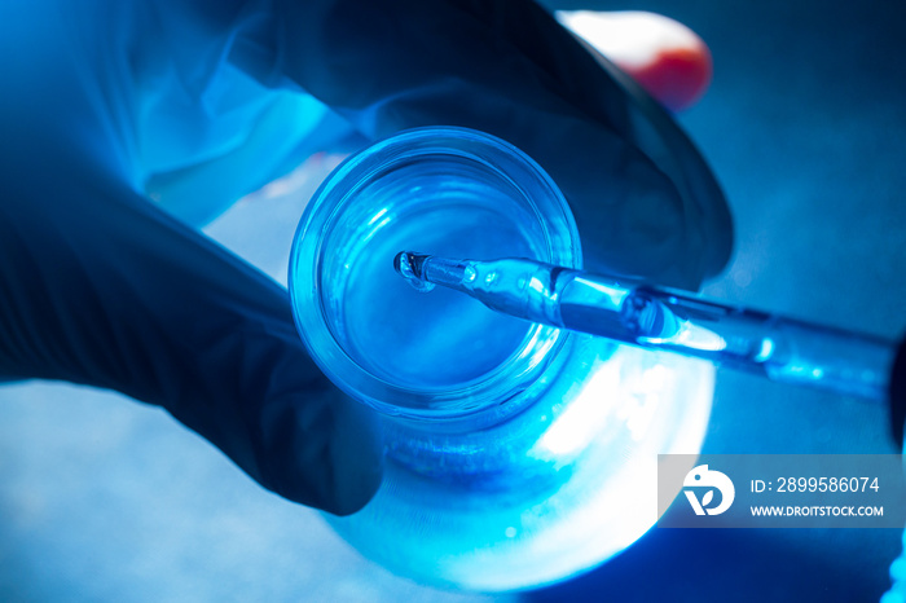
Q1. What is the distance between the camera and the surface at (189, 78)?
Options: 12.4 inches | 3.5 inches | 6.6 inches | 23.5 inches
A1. 6.6 inches

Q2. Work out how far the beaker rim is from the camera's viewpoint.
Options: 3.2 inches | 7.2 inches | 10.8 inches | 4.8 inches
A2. 4.8 inches

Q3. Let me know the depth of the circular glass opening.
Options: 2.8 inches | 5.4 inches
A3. 5.4 inches

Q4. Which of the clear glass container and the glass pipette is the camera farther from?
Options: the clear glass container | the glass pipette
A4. the clear glass container

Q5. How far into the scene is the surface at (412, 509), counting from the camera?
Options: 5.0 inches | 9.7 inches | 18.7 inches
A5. 5.0 inches

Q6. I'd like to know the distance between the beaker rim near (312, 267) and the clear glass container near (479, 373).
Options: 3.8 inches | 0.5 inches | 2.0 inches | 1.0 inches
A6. 1.0 inches

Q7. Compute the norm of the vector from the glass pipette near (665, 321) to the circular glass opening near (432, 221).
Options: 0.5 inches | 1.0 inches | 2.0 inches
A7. 2.0 inches

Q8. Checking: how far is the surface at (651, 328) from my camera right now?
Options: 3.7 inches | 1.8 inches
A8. 3.7 inches

